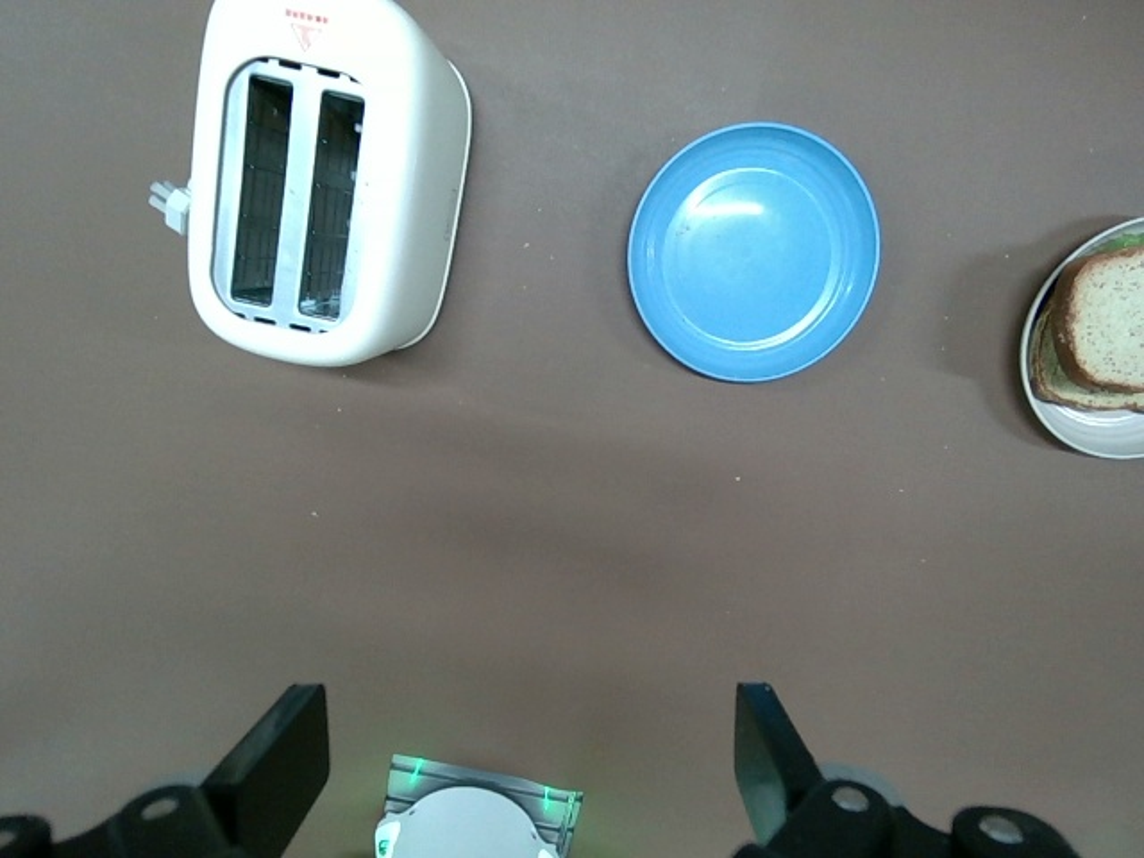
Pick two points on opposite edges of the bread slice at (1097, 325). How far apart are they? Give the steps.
Physical span: about 10.1 cm
Edge pixels: (1097, 254), (1097, 388)
Apparent span = 388 - 254 = 134 px
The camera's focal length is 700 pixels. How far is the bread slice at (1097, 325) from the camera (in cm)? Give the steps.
Depth = focal length * physical span / apparent span = 700 * 10.1 / 134 = 52.8 cm
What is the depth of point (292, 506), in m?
0.624
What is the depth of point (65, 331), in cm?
58.6
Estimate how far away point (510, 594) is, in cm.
64.4
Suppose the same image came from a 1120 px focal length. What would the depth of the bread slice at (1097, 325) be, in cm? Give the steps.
Depth = focal length * physical span / apparent span = 1120 * 10.1 / 134 = 84.4 cm
